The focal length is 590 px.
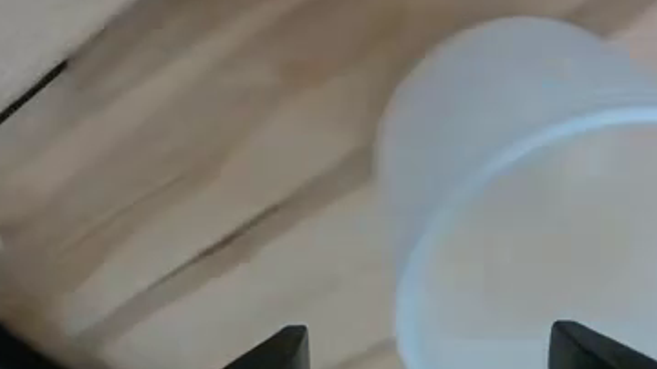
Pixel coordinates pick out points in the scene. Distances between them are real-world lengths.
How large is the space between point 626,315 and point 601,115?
7.8 cm

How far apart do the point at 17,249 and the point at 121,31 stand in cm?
8.9

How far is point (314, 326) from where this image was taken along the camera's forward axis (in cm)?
23.7

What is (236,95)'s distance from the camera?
0.19m

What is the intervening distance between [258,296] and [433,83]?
11.3 centimetres

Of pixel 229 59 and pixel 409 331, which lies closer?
pixel 409 331

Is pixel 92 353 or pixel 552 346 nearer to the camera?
pixel 552 346

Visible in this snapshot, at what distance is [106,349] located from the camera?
0.778 ft

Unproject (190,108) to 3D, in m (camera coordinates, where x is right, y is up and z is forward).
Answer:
(-0.042, 0.023, 0.192)

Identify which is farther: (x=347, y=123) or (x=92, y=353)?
(x=92, y=353)

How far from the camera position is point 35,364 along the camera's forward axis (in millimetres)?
232

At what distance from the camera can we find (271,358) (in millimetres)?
88

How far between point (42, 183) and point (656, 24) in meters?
0.20

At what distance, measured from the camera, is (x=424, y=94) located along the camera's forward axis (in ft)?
0.52

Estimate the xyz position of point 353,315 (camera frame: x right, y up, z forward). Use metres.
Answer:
(0.010, -0.053, 0.236)

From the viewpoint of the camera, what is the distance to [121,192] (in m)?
0.20

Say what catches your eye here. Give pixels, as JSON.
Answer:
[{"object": "small white mug", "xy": [584, 260]}]

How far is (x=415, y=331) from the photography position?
123 mm
